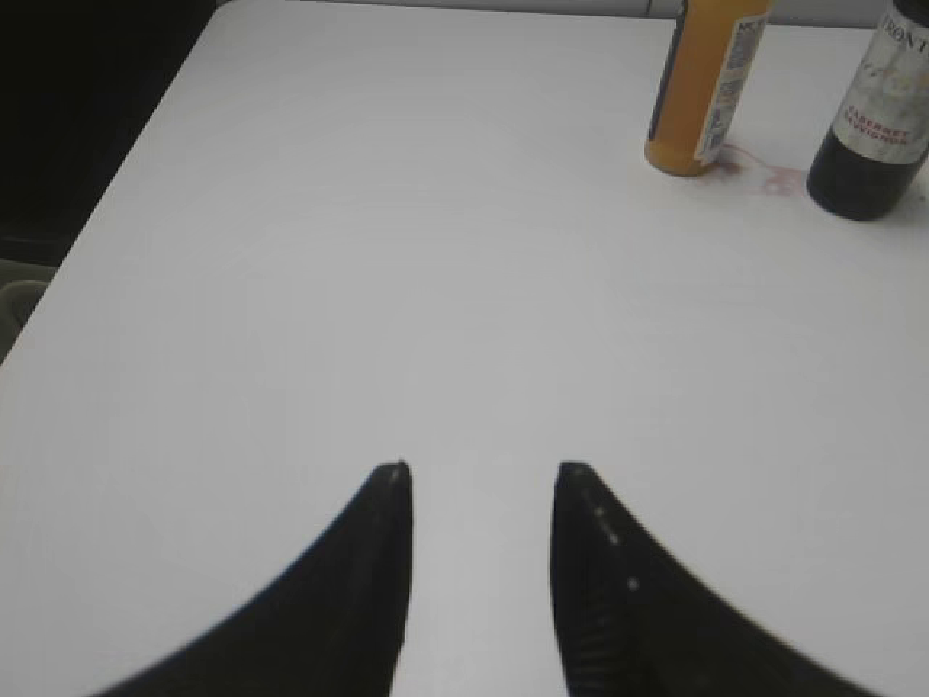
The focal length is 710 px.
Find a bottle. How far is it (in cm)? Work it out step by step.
Position in the image: (717, 35)
Opposite edges: (665, 68), (741, 93)
Size in pixels = √((741 − 665)² + (93 − 68)²) = 80 px
Physical size ≈ 5.1 cm
Distance = focal length × physical size ÷ size in pixels = 710 × 5.1 ÷ 80 = 45.3 cm
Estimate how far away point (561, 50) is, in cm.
62.3
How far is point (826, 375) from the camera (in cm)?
40.4
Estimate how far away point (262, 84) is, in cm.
59.0
